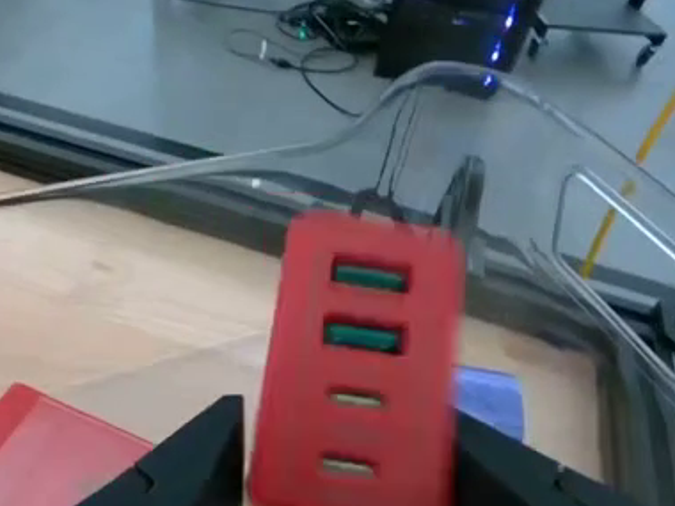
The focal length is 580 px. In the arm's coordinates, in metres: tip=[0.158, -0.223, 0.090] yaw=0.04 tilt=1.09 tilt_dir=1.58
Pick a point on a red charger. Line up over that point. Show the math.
Red charger: pixel (359, 373)
Spot straight below the gripper: (324, 418)
Error right in the picture ≈ 0.001 m
Error up in the picture ≈ -0.010 m, after correcting for the viewing angle (in raw pixels, the point is above the landing spot)
Picture right, in the arm's axes = (cos(yaw), sin(yaw)) = (cos(0.04), sin(0.04)) = (0.999, 0.040)
Picture up, in the arm's axes = (-sin(yaw), cos(yaw)) = (-0.040, 0.999)
Move = error right × picture right + error up × picture up = 0.001 × (0.999, 0.040) + (-0.010) × (-0.040, 0.999) = (0.001, -0.010) m
Goal = tip + move = (0.158, -0.223) + (0.001, -0.010) = (0.159, -0.233) m
Length of the move = √(0.001² + (-0.010)²) = 0.010 m
Lined up before moving (within 0.02 m)? 0.010 < 0.02, so yes
